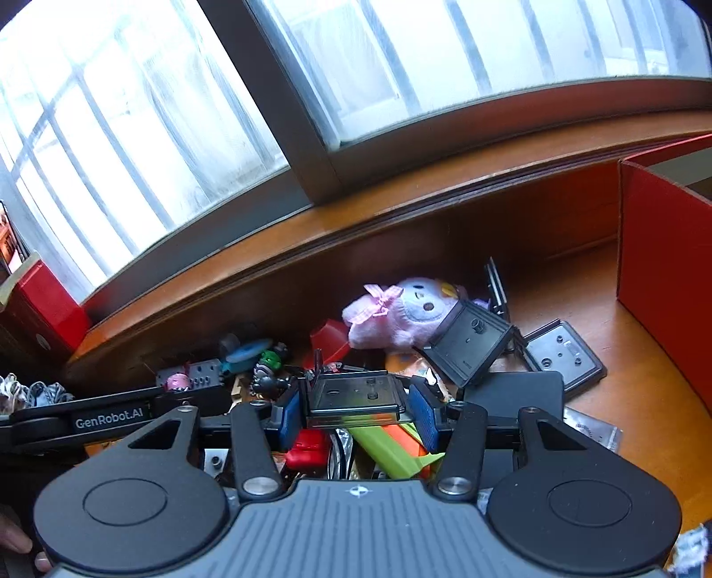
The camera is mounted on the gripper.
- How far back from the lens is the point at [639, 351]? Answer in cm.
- Around 17.9 cm.
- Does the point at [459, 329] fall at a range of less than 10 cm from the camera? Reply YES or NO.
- NO
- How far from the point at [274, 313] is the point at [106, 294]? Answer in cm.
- approx 44.8 cm
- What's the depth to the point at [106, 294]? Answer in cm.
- Looks like 50.8 cm.
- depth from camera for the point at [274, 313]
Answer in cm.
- Looks like 33.0 cm.
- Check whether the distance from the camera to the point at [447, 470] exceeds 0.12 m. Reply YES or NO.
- NO
